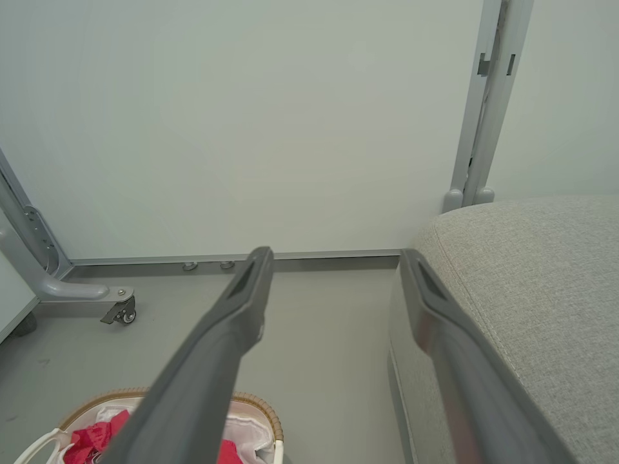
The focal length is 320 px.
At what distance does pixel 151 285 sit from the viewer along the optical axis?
85.5cm

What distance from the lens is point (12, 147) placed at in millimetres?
668

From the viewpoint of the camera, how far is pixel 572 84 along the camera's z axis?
1.814ft

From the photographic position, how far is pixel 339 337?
2.168ft

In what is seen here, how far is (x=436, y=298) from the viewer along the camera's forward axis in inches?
3.27

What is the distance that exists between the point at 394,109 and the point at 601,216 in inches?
15.01

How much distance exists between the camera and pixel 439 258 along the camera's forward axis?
36.3 cm

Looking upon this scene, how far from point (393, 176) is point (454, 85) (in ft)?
0.672

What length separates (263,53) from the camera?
0.557 m

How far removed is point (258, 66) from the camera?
0.569 meters

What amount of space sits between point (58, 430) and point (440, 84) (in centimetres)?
78.6

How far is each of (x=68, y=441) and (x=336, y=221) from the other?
0.581 metres

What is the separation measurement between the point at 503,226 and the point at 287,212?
469mm

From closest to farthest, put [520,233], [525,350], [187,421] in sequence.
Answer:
[187,421] < [525,350] < [520,233]

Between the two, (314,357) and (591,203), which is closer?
(591,203)

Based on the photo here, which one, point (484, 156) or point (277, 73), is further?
point (484, 156)

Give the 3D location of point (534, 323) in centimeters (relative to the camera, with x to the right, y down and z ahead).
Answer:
(18.5, 7.6, 24.8)

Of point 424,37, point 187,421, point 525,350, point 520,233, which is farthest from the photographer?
point 424,37

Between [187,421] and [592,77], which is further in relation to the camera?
[592,77]

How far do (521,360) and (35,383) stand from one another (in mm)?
841

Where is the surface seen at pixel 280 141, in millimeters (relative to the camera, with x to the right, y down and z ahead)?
(-57, -183, 643)

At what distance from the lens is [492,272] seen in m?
0.305

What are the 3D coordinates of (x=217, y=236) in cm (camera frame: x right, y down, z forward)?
(-22.2, 1.2, 77.8)
